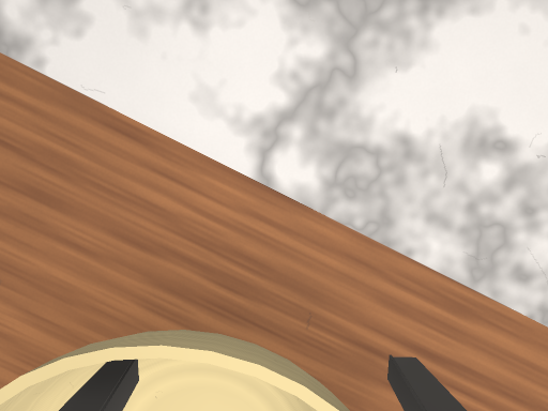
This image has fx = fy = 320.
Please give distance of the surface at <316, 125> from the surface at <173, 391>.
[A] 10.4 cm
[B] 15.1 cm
A
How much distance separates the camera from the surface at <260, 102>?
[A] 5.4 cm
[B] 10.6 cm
B
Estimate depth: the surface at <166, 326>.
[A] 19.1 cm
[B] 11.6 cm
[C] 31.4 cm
B
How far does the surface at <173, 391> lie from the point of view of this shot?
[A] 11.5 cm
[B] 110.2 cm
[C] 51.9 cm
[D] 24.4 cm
A
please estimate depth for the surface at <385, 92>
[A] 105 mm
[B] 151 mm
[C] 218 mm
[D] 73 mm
A
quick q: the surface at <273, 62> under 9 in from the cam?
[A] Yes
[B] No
A
